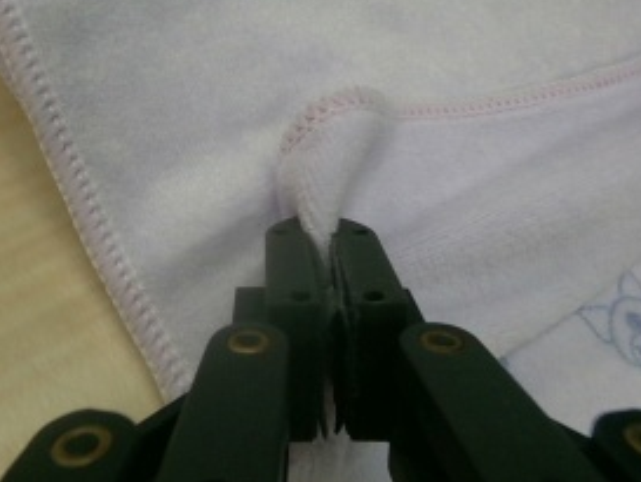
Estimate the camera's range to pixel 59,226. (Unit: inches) approx. 3.7 inches
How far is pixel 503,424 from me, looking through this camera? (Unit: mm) approx. 59 millimeters
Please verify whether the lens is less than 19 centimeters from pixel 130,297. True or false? true
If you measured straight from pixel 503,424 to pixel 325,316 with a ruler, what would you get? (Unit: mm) approx. 33 millimeters
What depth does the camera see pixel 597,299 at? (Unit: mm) approx. 148 millimeters
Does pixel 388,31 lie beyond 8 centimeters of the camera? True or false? true
